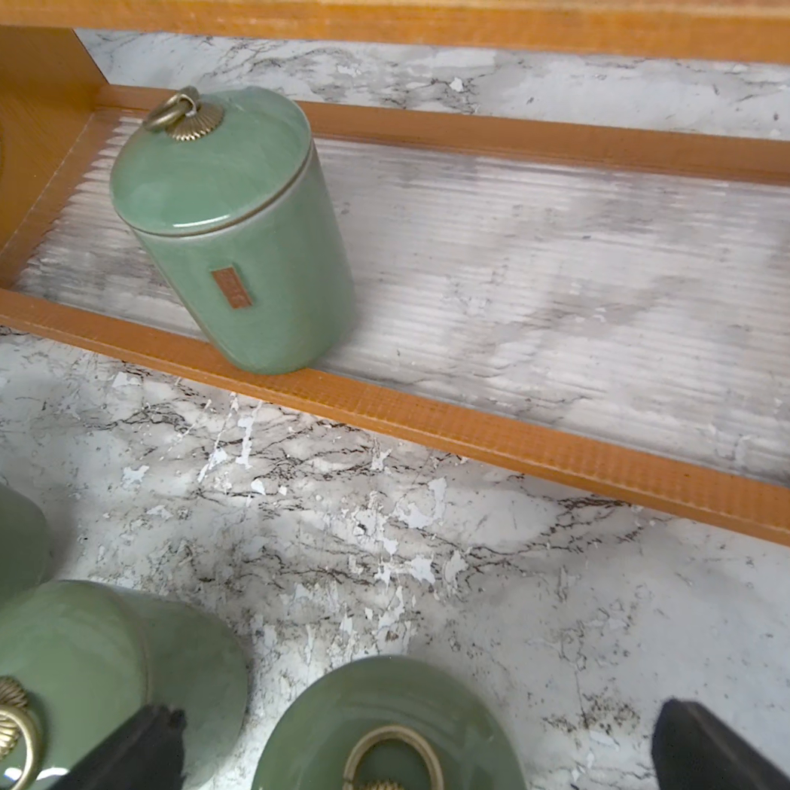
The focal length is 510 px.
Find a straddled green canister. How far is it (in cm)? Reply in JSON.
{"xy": [218, 190], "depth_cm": 17.5}
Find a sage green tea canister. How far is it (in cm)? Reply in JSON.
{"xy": [83, 651], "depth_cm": 15.2}
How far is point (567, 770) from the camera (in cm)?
19.0
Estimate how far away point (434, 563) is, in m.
0.227
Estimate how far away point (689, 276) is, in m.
0.255
